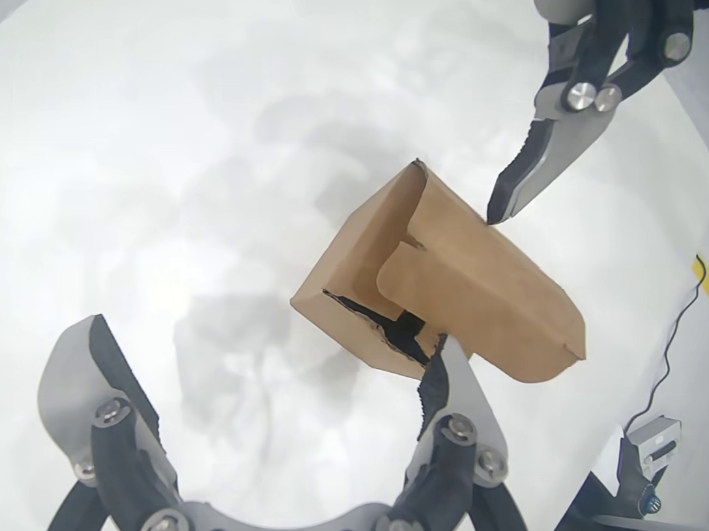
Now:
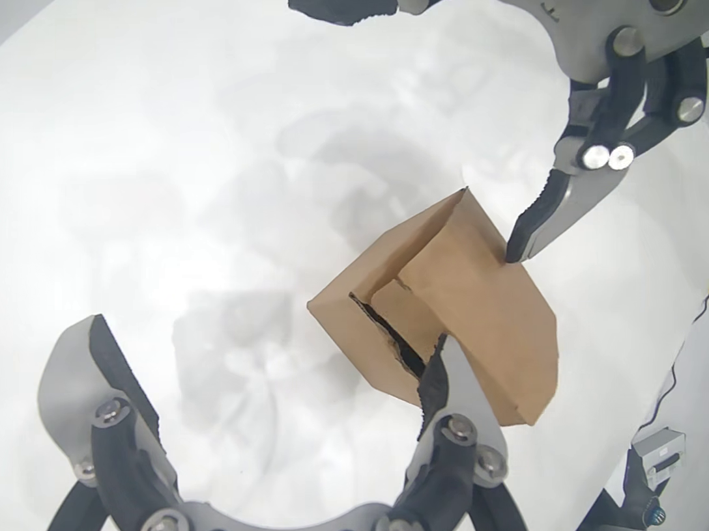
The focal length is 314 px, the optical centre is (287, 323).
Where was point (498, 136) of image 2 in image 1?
[477, 120]
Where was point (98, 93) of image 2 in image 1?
[68, 91]
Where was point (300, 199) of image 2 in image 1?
[280, 190]
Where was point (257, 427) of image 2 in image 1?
[248, 425]
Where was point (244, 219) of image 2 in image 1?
[224, 212]
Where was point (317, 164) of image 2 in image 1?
[296, 154]
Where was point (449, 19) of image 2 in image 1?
[422, 6]
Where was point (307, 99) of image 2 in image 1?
[283, 89]
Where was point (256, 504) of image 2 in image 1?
[251, 504]
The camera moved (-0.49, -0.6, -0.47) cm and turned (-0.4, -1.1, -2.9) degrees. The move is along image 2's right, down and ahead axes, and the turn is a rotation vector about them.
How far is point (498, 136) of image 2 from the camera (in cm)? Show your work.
Match in image 1: (477, 120)
Lens distortion: too large to triangulate
Depth ≈ 24.3 cm
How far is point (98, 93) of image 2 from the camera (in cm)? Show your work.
Match in image 1: (68, 91)
Lens distortion: too large to triangulate
Depth ≈ 18.6 cm
